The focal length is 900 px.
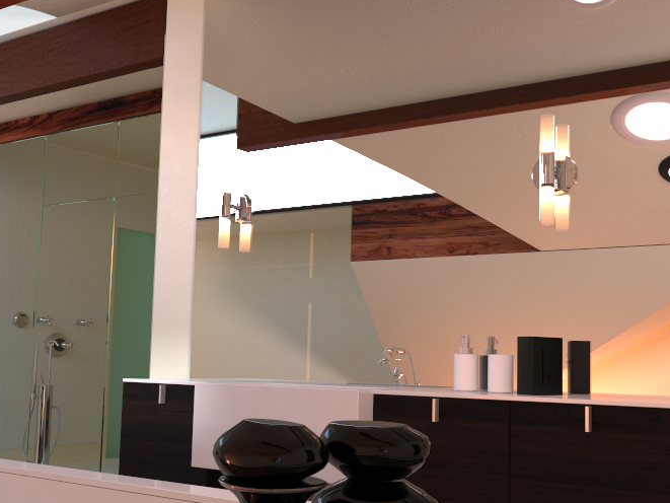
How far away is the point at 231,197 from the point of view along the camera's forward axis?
3.44 meters

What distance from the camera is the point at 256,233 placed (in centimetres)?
337

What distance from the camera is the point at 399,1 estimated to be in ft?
10.5

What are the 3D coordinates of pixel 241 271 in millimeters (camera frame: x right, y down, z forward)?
(-353, 75, 3381)

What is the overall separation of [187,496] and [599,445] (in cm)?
105

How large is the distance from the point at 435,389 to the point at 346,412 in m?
0.36

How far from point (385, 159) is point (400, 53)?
1.23ft

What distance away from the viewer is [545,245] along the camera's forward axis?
2.74 meters

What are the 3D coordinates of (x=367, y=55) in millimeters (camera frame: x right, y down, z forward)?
(113, -692, 3221)

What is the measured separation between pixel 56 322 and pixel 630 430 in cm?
413

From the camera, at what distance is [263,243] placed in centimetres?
334

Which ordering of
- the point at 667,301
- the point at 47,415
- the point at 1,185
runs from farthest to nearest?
the point at 1,185
the point at 47,415
the point at 667,301

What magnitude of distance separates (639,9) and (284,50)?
130 cm

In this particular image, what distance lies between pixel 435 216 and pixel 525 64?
549 millimetres

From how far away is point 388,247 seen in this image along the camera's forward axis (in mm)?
3044

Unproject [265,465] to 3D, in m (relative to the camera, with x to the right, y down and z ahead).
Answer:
(-0.07, 0.21, 0.88)

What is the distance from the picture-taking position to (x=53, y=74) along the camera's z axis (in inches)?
167

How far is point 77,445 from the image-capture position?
5.28 metres

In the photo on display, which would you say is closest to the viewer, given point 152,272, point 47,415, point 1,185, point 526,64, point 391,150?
point 526,64

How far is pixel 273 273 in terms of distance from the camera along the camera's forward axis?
10.8 feet

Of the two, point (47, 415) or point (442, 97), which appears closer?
point (442, 97)

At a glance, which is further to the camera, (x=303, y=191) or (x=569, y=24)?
(x=303, y=191)
